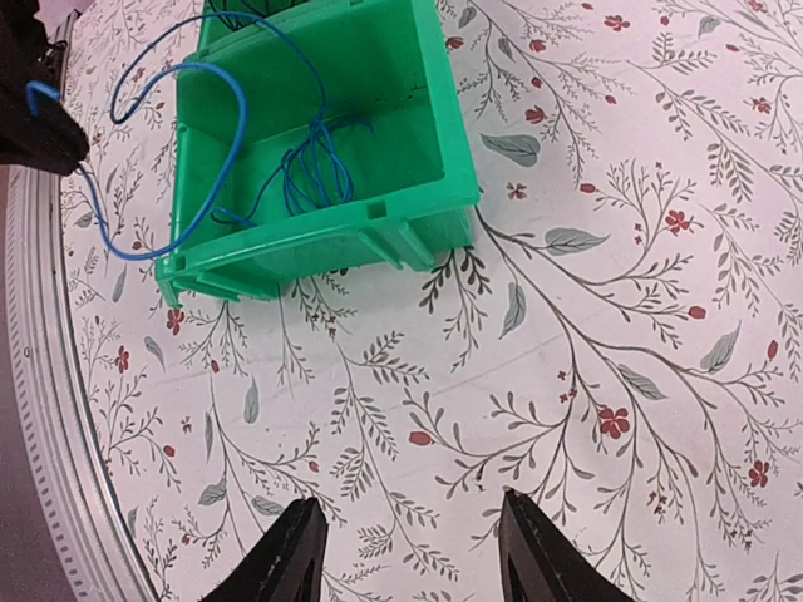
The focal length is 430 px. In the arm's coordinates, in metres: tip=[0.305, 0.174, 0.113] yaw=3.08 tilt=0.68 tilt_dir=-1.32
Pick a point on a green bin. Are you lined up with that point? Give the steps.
Green bin: pixel (378, 50)
Where the gripper would land, going straight down: (463, 450)
Gap right in the image ≈ -0.025 m
Gap up in the image ≈ 0.197 m
Image right, in the arm's axes = (cos(yaw), sin(yaw)) = (cos(3.08), sin(3.08)) = (-0.998, 0.062)
Image up, in the arm's axes = (-sin(yaw), cos(yaw)) = (-0.062, -0.998)
Move = gap right × image right + gap up × image up = -0.025 × (-0.998, 0.062) + 0.197 × (-0.062, -0.998) = (0.013, -0.198) m
Goal = tip + move = (0.305, 0.174) + (0.013, -0.198) = (0.318, -0.024) m
Length of the move = √(0.013² + (-0.198)²) = 0.198 m
Lined up (within 0.02 m)? 0.198 ≥ 0.02, so no
